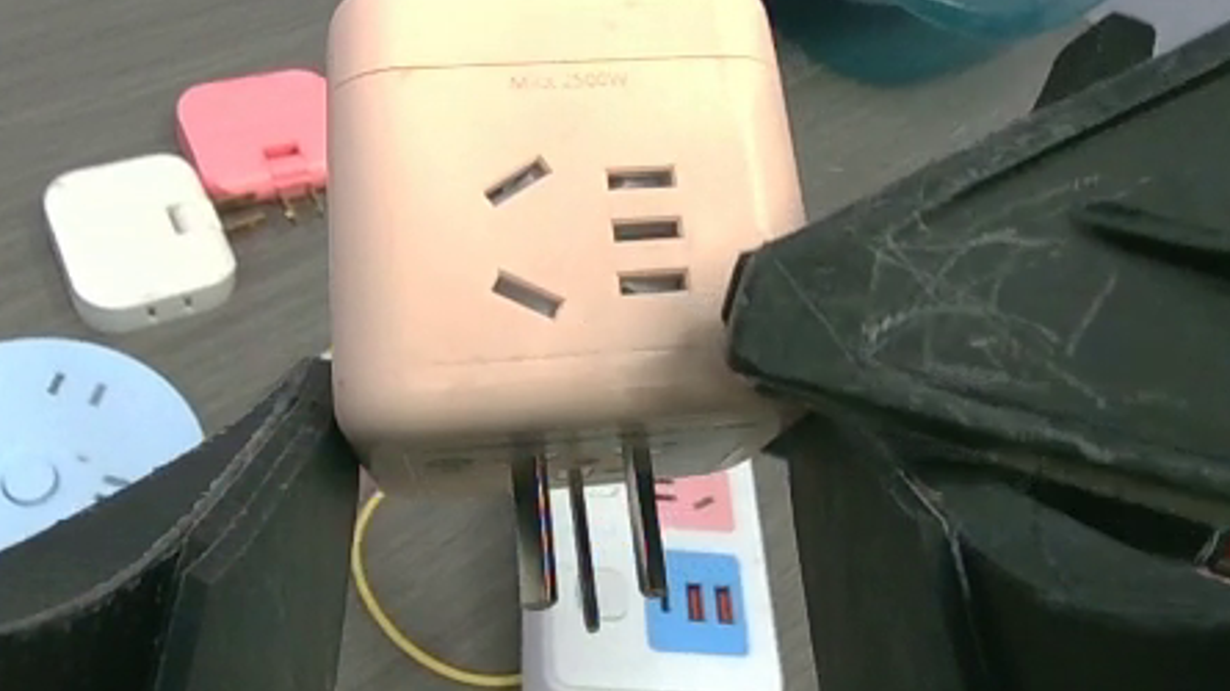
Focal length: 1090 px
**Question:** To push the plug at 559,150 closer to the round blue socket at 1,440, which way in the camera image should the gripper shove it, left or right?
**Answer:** left

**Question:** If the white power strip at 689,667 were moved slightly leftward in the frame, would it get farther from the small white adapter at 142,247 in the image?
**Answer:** no

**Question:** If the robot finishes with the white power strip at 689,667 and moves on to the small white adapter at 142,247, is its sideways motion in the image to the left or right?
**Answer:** left

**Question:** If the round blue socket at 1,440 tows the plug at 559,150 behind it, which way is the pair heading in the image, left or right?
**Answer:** left

